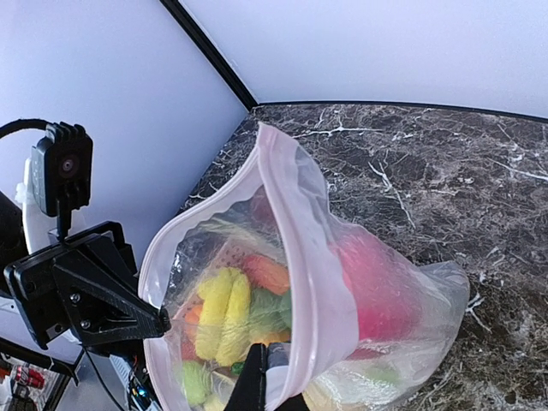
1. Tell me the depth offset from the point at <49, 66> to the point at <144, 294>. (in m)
About -0.345 meters
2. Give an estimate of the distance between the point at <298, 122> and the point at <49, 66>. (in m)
About 0.634 meters
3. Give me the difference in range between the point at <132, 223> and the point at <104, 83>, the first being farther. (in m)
About 0.120 meters
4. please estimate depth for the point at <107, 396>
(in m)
About 0.529 meters
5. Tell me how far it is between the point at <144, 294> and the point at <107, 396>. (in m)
About 0.636 meters
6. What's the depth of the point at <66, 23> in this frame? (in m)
About 0.493 meters
